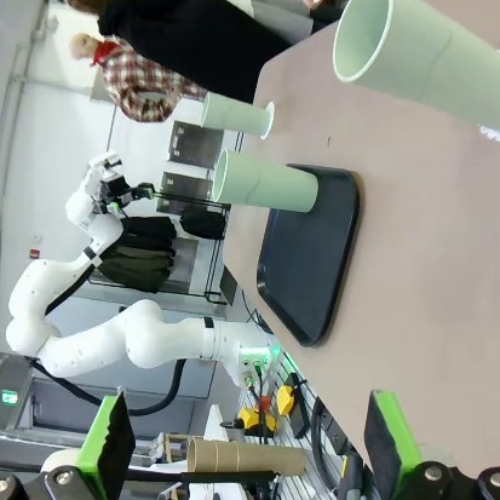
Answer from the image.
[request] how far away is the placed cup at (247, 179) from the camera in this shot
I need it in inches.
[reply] 25.6 inches
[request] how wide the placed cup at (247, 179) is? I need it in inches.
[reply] 2.8 inches
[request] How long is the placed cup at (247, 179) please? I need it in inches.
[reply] 6.7 inches
